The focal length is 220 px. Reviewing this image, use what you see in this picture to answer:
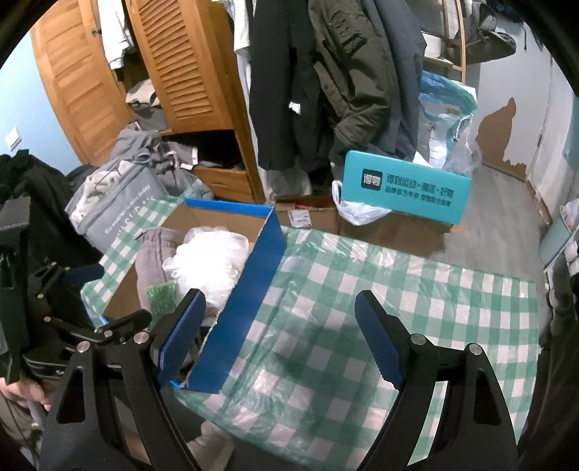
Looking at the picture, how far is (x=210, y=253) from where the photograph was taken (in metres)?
0.319

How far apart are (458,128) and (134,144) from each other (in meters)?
1.160

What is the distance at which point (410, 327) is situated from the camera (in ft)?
1.005

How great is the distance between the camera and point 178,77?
25.21 inches

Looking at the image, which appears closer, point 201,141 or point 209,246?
point 209,246

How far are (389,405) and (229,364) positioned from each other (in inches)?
10.08

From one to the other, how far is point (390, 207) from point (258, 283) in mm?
391

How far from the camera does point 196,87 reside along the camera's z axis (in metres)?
0.656

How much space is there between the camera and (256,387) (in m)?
0.276

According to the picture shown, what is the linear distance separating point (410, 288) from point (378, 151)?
0.358 m

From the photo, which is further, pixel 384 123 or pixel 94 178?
pixel 94 178

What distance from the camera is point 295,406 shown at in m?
0.255

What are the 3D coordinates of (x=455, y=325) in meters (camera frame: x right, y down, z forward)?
(0.310, 0.162, 0.280)

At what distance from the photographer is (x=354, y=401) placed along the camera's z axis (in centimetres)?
24.9

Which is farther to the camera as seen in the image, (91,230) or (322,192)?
(322,192)

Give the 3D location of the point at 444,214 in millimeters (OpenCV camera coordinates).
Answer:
(425, -51, 465)

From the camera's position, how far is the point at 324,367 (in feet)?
0.961
